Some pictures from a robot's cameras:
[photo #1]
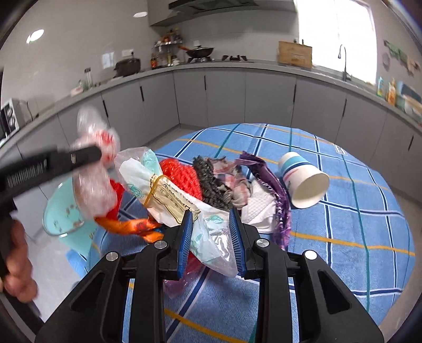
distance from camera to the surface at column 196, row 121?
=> About 175.6 cm.
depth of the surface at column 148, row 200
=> About 13.4 cm.
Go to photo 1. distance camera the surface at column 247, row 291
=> About 14.2 cm.
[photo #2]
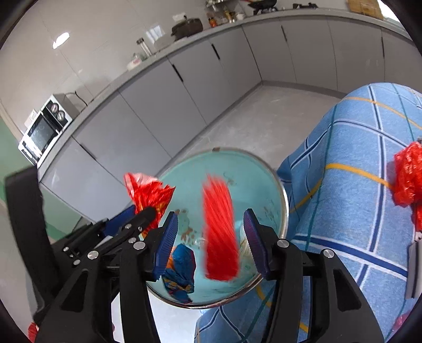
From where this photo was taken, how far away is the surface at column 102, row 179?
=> About 92.0 cm.
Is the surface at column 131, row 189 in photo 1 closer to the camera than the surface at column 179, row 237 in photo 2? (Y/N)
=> Y.
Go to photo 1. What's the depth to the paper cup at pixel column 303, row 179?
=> About 20.1 cm.
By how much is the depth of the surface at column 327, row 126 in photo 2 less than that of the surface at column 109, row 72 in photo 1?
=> 114.0 cm.
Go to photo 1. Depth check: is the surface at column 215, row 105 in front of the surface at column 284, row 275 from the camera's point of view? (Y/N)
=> N.
